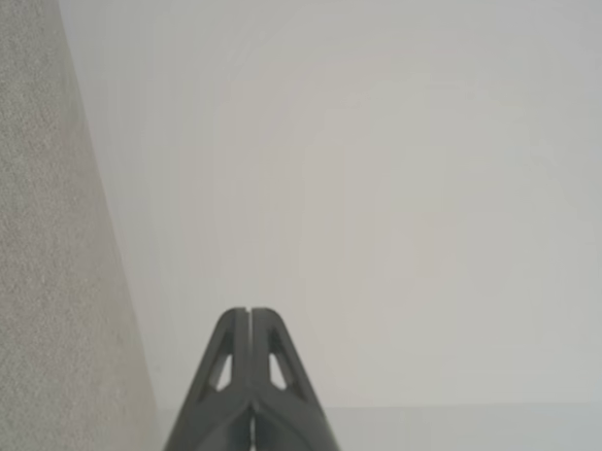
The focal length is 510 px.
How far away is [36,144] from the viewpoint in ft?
0.912

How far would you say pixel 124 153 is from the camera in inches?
22.70

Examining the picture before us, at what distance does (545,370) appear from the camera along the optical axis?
0.736 m

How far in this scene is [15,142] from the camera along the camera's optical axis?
25.5 cm

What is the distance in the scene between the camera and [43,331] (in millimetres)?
273

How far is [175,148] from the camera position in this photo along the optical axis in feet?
1.885

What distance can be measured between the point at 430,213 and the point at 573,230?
0.520 feet

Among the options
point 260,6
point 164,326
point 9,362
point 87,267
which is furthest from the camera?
point 164,326

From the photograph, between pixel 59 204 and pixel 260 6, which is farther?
pixel 260 6

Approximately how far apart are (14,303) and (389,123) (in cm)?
42.1

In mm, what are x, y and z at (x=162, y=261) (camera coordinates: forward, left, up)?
(661, 184, -47)

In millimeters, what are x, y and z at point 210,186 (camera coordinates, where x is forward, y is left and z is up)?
(599, 108, 46)

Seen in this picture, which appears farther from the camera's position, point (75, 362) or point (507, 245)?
point (507, 245)

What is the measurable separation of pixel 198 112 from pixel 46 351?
341 mm

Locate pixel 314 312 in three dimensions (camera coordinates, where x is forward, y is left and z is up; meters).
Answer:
(0.696, -0.017, -0.119)

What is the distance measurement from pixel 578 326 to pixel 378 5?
19.06 inches

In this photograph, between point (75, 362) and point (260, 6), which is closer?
point (75, 362)

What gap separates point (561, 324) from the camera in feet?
2.245

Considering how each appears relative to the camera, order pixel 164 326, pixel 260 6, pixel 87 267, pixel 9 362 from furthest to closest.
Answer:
pixel 164 326 → pixel 260 6 → pixel 87 267 → pixel 9 362

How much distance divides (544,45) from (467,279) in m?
0.287

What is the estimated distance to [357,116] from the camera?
557mm

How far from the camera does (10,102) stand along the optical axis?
251 mm

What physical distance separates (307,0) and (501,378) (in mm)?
572
